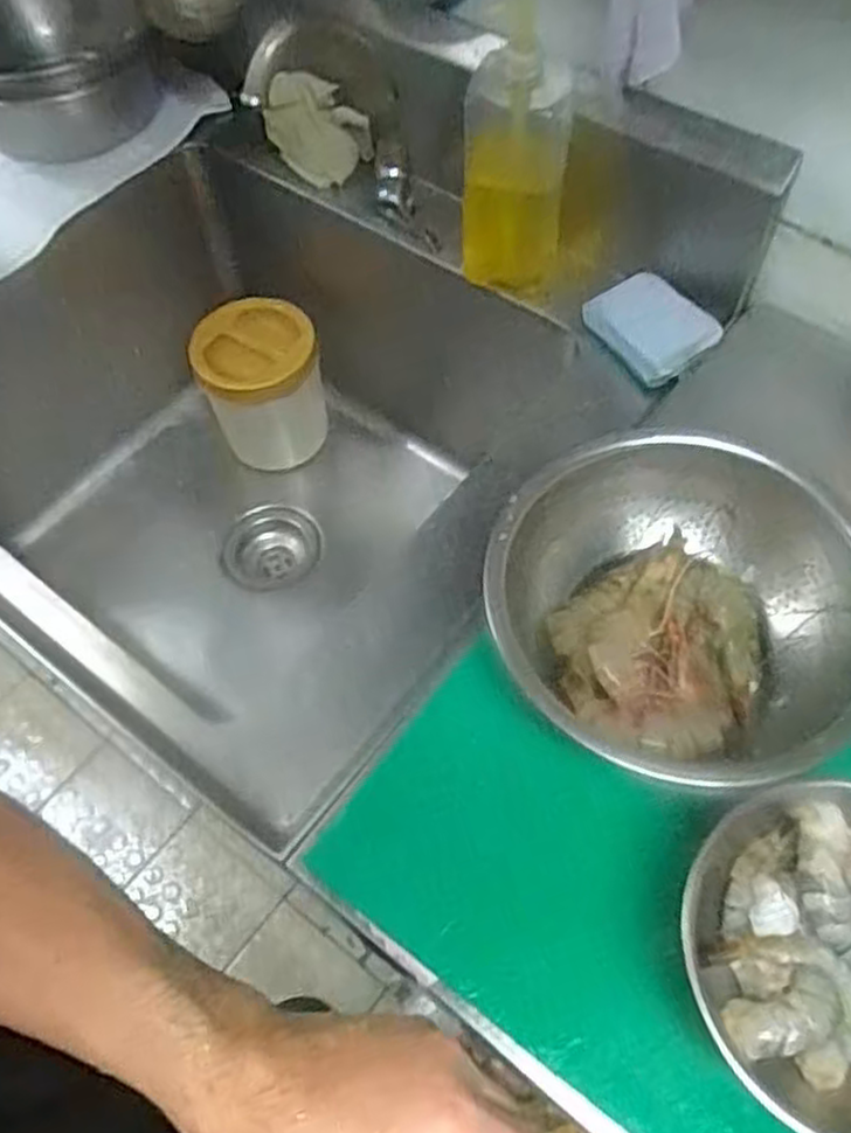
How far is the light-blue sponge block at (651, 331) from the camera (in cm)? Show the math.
Endpoints: (607, 289), (688, 369)
Physical span ~ 9.7 cm
Apparent span = sqrt((688 - 607)**2 + (369 - 289)**2) = 114 px
Focal length ~ 880 px
Depth = focal length * physical span / apparent span = 880 * 9.7 / 114 = 74.9 cm
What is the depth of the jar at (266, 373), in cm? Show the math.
Endpoints: (261, 297), (261, 472)
Physical span ~ 20.9 cm
Apparent span = 472 - 297 = 175 px
Depth = focal length * physical span / apparent span = 880 * 20.9 / 175 = 105.1 cm
